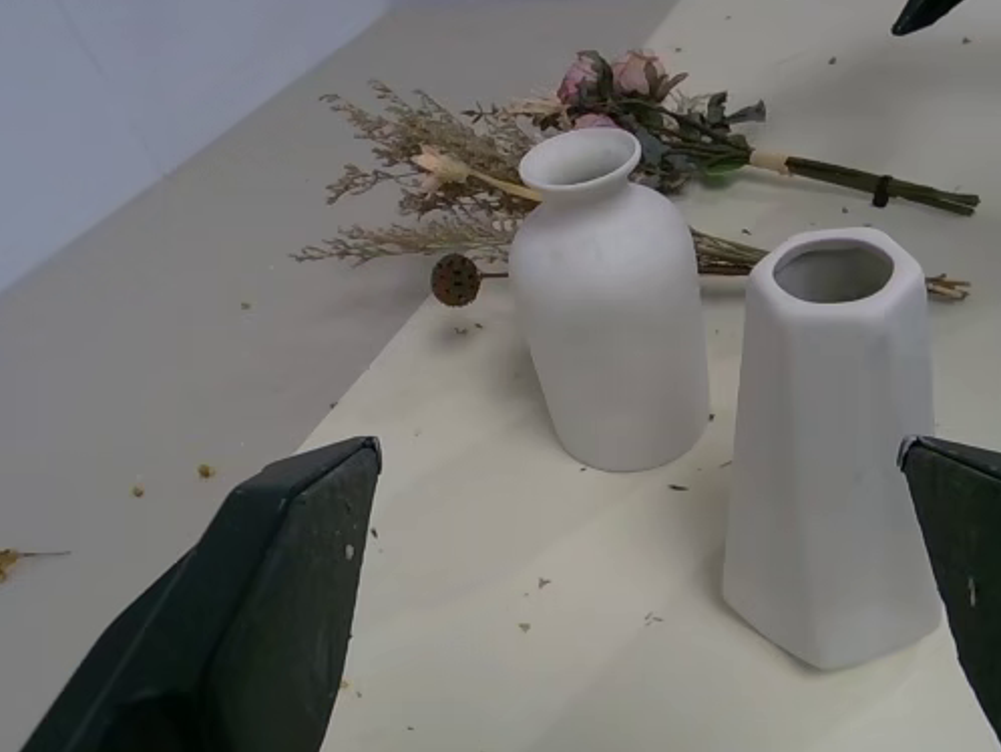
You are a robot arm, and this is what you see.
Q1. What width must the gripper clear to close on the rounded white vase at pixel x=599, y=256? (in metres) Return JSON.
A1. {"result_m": 0.071}

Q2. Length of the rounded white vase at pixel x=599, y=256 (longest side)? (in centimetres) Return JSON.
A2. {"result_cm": 13.9}

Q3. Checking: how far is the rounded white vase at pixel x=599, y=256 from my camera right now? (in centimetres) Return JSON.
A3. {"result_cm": 28.1}

